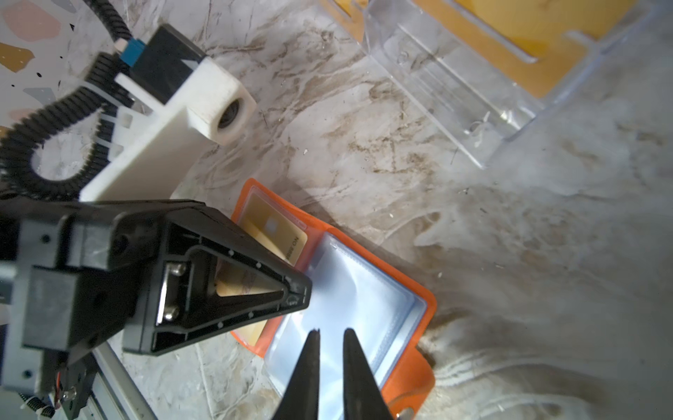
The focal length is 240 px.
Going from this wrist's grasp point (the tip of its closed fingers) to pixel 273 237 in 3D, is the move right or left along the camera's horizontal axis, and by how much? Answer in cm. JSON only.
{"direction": "left", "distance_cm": 3.9}

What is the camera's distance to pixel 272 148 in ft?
0.612

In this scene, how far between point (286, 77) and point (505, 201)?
0.169 metres

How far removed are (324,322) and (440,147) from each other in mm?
121

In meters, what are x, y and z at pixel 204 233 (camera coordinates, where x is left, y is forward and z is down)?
(0.061, 0.112, 0.011)

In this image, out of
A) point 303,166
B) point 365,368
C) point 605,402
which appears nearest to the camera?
point 365,368

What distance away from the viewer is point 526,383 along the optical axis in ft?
0.362

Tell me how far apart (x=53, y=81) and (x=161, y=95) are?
530 mm

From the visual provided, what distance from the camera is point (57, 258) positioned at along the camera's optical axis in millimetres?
80

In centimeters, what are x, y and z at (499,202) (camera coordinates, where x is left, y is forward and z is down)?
(-8.5, 12.0, -0.3)

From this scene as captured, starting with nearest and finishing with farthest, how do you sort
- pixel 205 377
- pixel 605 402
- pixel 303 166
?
pixel 605 402 < pixel 303 166 < pixel 205 377

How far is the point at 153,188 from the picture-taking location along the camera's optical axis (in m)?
0.128

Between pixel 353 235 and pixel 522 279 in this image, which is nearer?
pixel 522 279

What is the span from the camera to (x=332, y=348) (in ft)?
0.479

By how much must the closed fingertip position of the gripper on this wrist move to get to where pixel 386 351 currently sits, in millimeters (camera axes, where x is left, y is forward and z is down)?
(-30, 34, 23)

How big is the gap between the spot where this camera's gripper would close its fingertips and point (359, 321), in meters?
0.049

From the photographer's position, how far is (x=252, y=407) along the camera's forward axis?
0.175 m

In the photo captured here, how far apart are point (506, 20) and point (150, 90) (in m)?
0.156

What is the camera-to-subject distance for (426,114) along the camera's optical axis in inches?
5.46

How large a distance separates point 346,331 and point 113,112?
0.495 feet

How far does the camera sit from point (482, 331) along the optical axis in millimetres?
119

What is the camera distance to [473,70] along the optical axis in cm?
13.0

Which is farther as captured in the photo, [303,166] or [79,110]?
[303,166]

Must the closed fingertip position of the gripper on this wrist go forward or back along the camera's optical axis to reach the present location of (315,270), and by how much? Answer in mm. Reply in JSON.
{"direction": "forward", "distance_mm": 61}

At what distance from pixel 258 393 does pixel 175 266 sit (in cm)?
12.3

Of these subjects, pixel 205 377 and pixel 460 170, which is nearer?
pixel 460 170

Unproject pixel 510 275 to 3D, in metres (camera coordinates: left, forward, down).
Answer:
(-0.088, 0.116, 0.031)
